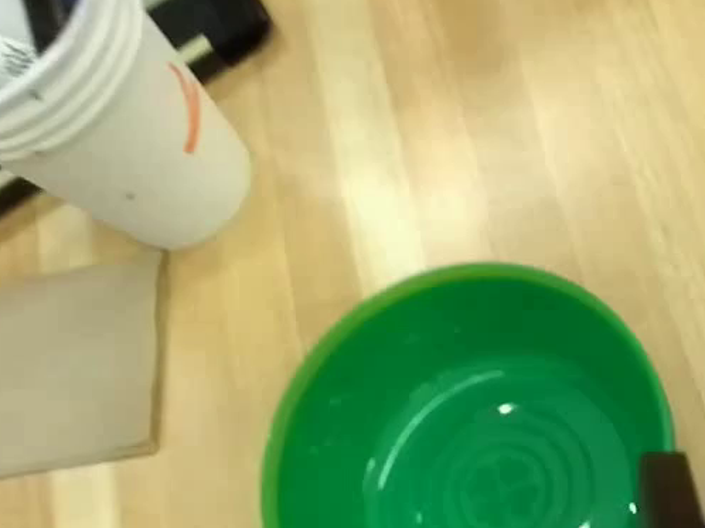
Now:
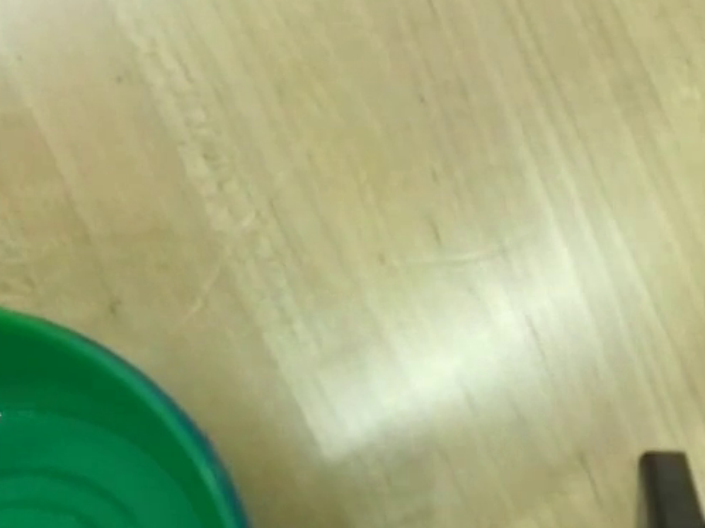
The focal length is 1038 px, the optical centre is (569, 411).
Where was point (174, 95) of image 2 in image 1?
[649, 194]
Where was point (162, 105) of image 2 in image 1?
[640, 200]
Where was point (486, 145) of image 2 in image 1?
out of view
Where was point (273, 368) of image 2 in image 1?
[687, 370]
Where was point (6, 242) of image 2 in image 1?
hidden
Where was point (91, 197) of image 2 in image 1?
[586, 253]
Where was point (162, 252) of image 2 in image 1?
[625, 290]
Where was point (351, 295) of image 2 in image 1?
out of view
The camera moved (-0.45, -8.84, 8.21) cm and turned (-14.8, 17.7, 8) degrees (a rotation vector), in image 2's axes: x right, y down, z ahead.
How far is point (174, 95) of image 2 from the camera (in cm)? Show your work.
In image 1: (649, 194)
Lens distortion: small
Corrected for the turn = (649, 194) rotated by (14.8, -17.7, -8) degrees = (258, -109)
Shift in y = -109 − 95 = -204 px
Pixels from centre = -109 − 411 = -520 px
Depth = (focal length × move down − pixels from centre × move ahead) / shift = (1038 × (-8.84) − (-520) × 8.21) / (-204) = (-9175.92 − (-4269.2)) / (-204) = -4906.72 / (-204) = 24.1 cm
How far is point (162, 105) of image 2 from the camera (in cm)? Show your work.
In image 1: (640, 200)
Lens distortion: small
Corrected for the turn = (640, 200) rotated by (14.8, -17.7, -8) degrees = (249, -101)
Shift in y = -101 − 105 = -206 px
Pixels from centre = -101 − 411 = -512 px
Depth = (focal length × move down − pixels from centre × move ahead) / shift = (1038 × (-8.84) − (-512) × 8.21) / (-206) = (-9175.92 − (-4203.52)) / (-206) = -4972.4 / (-206) = 24.1 cm
